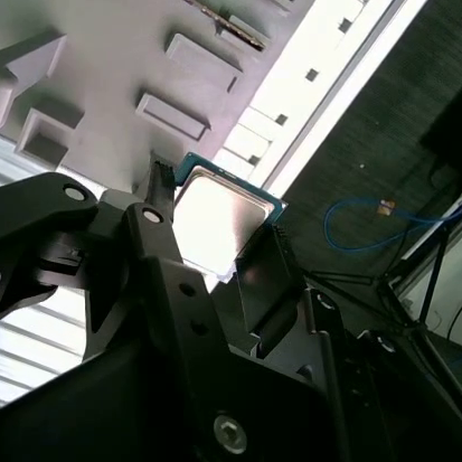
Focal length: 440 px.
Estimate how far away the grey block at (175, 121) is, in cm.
33.2
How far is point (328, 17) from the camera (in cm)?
31.8
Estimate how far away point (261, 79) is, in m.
0.333
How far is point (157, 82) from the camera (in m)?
0.333
